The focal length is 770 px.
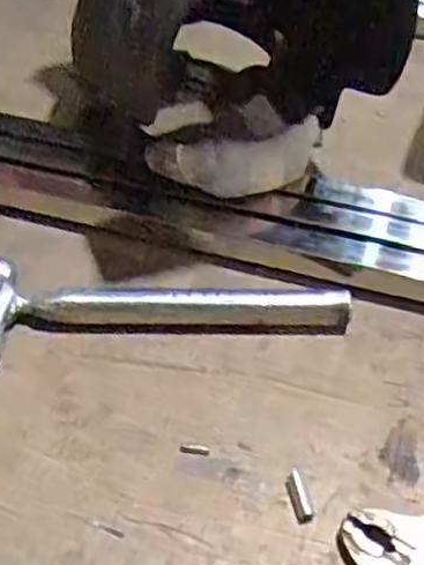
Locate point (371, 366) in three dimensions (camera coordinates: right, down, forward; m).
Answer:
(0.114, 0.060, 0.547)

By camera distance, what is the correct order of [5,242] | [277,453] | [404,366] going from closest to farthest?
1. [277,453]
2. [404,366]
3. [5,242]

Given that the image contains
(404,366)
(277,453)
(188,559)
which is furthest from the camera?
(404,366)

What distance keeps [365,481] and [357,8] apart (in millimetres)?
326

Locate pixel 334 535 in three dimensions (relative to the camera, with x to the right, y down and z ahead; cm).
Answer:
(7.4, 15.2, 46.1)

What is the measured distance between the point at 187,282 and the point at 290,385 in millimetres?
125

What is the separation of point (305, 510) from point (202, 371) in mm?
121

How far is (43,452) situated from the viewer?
1.621 ft

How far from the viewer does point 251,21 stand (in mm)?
613

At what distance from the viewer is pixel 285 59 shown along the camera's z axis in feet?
2.159

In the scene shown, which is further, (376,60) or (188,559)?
(376,60)

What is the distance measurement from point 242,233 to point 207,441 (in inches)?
6.67

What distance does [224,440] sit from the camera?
0.503m

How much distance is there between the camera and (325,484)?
482 millimetres

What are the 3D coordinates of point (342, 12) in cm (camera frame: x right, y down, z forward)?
(9.4, -19.5, 54.7)

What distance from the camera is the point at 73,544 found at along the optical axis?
0.455m

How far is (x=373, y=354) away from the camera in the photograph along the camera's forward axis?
0.552 m

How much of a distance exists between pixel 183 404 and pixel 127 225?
0.161 m

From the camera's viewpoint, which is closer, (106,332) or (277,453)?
(277,453)

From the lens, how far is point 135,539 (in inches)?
18.10

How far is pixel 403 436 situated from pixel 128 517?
18.7 cm

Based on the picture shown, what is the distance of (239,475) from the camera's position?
0.488 meters
